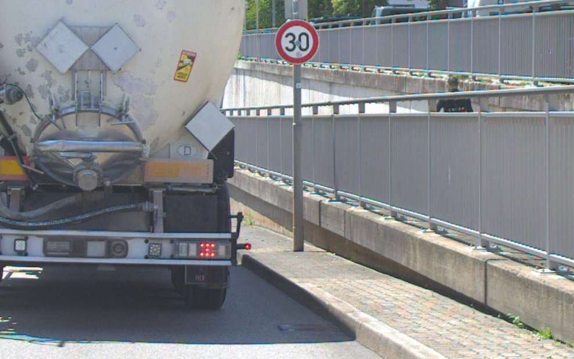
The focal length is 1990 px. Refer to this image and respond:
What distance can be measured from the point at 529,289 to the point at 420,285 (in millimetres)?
5281

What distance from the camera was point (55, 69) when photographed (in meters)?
15.2

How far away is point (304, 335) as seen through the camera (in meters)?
16.0

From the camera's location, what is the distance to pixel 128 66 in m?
15.2

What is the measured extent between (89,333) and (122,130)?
1.67 m

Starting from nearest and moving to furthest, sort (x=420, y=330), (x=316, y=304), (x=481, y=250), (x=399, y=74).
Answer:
(x=420, y=330) → (x=481, y=250) → (x=316, y=304) → (x=399, y=74)

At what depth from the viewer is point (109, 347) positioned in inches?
580

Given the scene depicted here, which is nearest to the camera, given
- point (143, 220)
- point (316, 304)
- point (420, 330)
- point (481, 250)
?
point (420, 330)

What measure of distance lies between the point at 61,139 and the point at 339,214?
10992 millimetres

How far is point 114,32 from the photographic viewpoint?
49.8 feet

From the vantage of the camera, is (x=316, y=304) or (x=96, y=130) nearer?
(x=96, y=130)

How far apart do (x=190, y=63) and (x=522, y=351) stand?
13.0ft

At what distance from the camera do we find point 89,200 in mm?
15603

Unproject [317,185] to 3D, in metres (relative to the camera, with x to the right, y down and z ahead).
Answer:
(0.47, 0.09, 30.73)

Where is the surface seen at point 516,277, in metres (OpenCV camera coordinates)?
(1.69, 0.71, 14.77)

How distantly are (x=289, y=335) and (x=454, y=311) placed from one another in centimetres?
149

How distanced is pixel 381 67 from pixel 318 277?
28.1m

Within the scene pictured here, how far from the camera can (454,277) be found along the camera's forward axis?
17.4m

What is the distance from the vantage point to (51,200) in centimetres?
1587

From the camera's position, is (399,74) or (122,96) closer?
(122,96)

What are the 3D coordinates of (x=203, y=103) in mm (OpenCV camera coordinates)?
(-664, -594, 15755)

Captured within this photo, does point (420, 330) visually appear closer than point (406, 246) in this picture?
Yes

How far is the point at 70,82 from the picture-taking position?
15208mm
